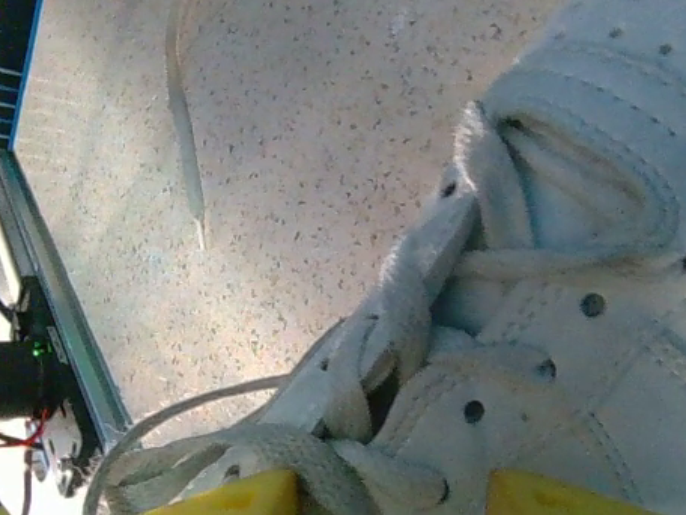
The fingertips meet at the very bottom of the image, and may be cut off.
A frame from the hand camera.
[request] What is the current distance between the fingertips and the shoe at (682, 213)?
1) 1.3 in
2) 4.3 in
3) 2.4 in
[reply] 3
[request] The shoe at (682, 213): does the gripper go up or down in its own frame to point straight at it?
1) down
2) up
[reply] 2
